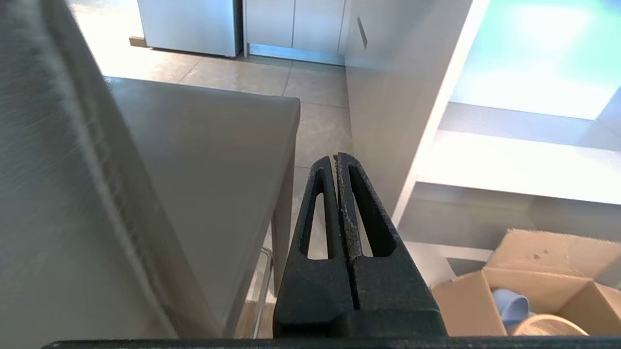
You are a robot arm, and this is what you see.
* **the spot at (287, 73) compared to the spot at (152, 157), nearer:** The spot at (152, 157)
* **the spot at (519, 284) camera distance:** 67.9 cm
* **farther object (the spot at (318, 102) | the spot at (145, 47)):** The spot at (145, 47)
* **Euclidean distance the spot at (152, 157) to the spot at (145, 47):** 214.4 cm
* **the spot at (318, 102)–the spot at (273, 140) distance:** 141.4 cm
